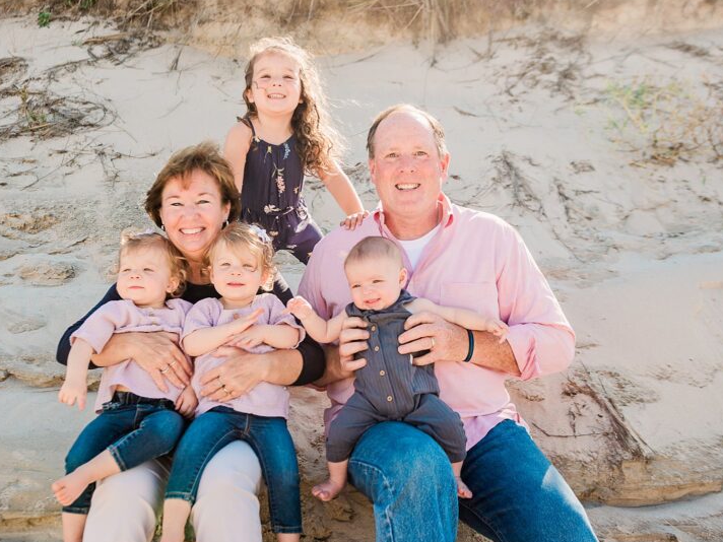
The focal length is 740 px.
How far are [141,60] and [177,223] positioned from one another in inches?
160

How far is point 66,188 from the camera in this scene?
5.21 metres

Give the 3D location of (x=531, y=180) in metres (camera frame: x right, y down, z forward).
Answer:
(1.26, -0.67, 5.53)

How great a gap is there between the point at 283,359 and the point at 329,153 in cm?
166

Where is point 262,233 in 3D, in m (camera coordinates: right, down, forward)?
(-0.39, -0.15, 2.91)

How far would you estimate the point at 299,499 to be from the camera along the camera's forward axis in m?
2.43

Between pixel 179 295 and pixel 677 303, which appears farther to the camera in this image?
pixel 677 303

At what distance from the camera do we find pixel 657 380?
348cm

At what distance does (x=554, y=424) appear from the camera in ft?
10.7

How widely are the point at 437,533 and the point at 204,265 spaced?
137 centimetres

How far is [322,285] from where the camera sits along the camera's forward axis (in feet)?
9.65

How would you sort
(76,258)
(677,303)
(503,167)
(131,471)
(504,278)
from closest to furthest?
1. (131,471)
2. (504,278)
3. (677,303)
4. (76,258)
5. (503,167)

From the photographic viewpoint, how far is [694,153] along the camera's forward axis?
5.72 metres

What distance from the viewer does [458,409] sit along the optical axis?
2.69 m

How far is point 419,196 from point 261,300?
0.72 meters

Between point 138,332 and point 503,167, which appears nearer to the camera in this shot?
point 138,332

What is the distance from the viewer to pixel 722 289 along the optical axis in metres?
3.93

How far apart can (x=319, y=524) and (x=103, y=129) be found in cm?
402

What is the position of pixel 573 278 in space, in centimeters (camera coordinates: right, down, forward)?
(126, 5, 446)

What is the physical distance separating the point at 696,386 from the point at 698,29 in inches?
174

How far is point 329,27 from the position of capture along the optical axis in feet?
21.6

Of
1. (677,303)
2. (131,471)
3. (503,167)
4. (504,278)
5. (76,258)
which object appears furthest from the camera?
(503,167)

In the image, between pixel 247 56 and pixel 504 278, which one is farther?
pixel 247 56
